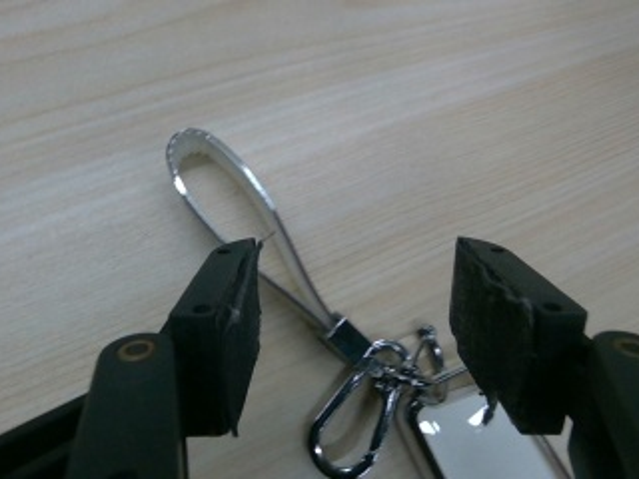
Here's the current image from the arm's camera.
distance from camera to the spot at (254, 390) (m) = 0.136
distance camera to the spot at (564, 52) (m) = 0.192
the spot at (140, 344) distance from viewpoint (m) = 0.070
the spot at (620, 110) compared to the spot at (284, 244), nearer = spot at (284, 244)
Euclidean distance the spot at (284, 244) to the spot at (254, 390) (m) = 0.047
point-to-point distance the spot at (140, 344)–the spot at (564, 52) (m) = 0.210
